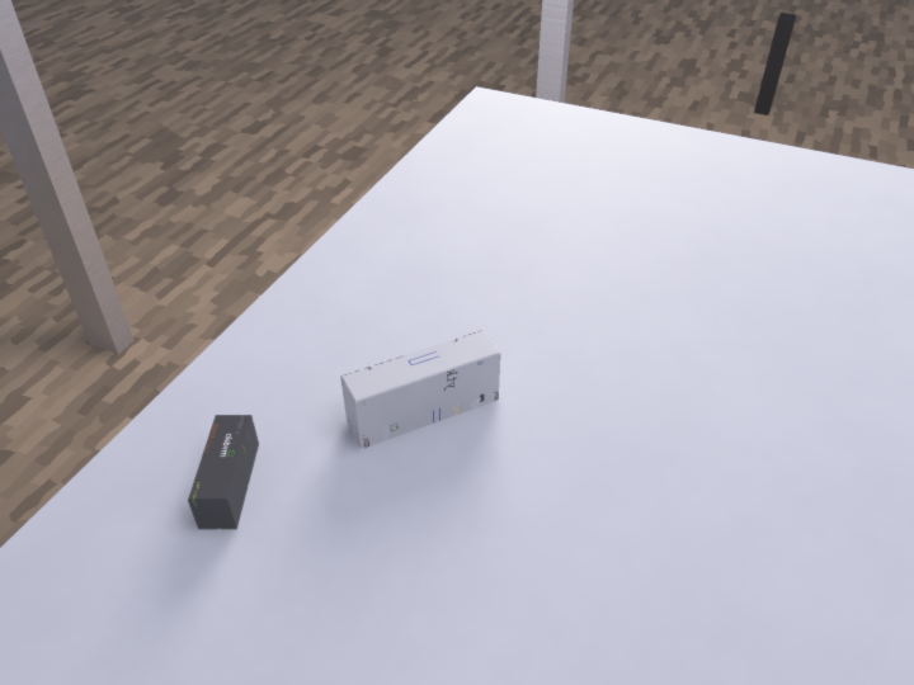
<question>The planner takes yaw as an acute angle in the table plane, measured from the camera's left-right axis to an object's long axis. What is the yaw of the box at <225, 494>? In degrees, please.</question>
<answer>89</answer>
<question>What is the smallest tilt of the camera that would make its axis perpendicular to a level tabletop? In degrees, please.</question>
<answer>48</answer>
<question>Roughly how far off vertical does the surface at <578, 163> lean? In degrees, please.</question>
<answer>90</answer>
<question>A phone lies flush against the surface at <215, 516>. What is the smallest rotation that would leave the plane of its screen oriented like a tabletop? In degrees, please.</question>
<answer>90</answer>
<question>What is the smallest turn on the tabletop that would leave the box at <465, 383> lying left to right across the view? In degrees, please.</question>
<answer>26</answer>
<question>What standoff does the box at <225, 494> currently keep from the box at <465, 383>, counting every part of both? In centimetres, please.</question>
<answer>5.5</answer>
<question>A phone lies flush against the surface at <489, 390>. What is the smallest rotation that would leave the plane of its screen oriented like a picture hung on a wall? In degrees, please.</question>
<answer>0</answer>
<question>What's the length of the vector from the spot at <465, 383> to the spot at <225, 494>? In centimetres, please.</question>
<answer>15.7</answer>
